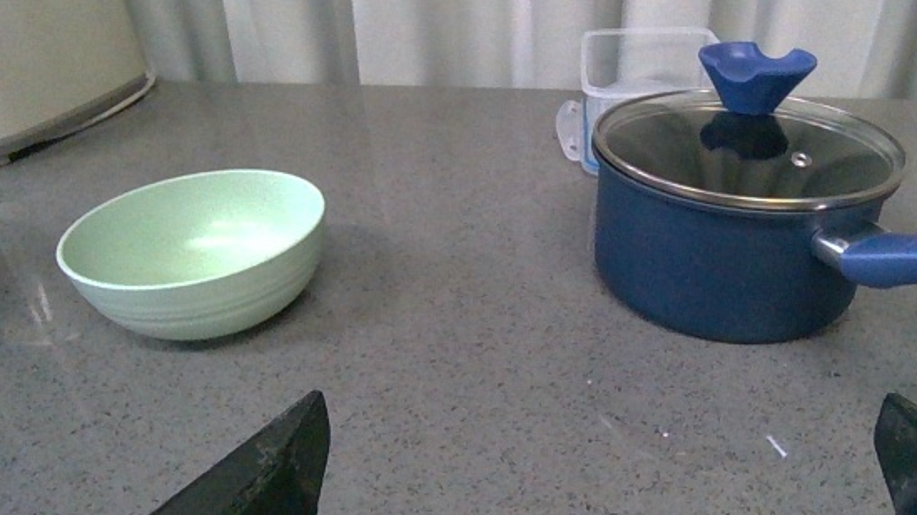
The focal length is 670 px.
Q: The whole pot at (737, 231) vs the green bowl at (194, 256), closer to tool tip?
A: whole pot
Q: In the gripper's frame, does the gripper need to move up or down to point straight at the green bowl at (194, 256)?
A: down
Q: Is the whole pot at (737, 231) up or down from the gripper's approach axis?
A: down
